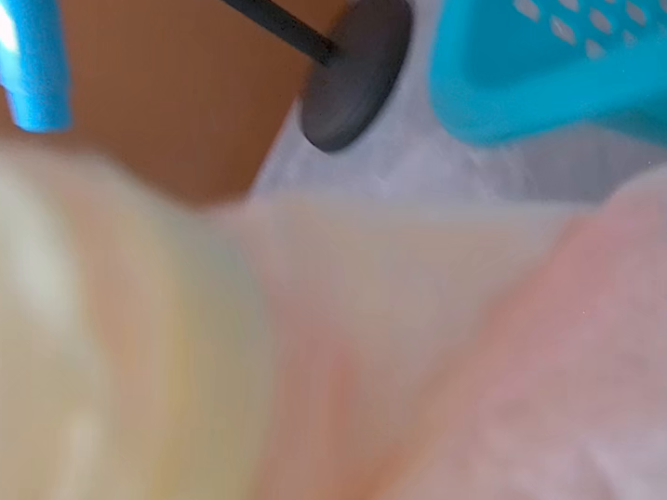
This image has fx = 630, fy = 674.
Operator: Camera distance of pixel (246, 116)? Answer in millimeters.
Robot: That's 575 mm.
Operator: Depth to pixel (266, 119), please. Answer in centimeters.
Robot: It's roughly 57.9 cm from the lens.
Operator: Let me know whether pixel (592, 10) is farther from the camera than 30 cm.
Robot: no
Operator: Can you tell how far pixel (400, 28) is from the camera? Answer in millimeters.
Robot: It's about 420 mm away.
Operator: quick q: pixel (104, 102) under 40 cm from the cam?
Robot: no
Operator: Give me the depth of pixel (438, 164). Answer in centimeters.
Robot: Its depth is about 34.6 cm.
